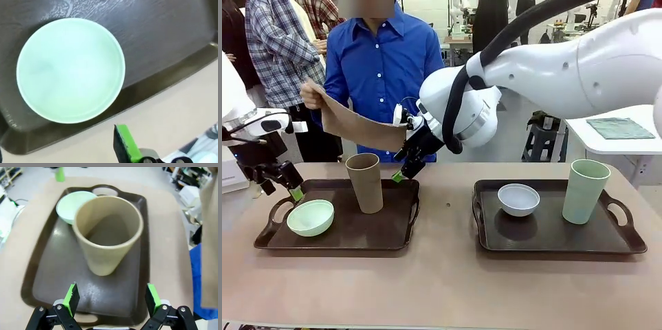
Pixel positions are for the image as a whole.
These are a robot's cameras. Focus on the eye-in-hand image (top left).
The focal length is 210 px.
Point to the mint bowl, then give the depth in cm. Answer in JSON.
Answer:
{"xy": [71, 69], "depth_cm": 25.9}

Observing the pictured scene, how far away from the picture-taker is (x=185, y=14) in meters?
0.30

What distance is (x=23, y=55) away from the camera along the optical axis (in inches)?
7.59

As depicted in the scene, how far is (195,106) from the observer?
37.0 centimetres

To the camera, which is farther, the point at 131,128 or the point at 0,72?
the point at 131,128

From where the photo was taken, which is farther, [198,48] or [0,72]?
[198,48]

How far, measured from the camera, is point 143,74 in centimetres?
30.5

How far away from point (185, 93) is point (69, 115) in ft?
0.69

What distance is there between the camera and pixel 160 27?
291mm

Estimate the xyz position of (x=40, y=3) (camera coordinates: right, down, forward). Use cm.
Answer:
(-7.9, -9.3, 23.0)

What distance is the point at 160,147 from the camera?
1.213ft

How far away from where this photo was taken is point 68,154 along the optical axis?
0.31 metres

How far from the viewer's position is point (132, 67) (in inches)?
11.64

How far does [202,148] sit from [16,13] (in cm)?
67.0

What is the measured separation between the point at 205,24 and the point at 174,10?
7.1 centimetres

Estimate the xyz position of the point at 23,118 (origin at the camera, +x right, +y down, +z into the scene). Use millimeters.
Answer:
(-114, 53, 269)

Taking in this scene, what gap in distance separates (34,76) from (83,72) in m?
0.06

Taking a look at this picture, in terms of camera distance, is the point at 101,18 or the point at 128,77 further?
the point at 128,77
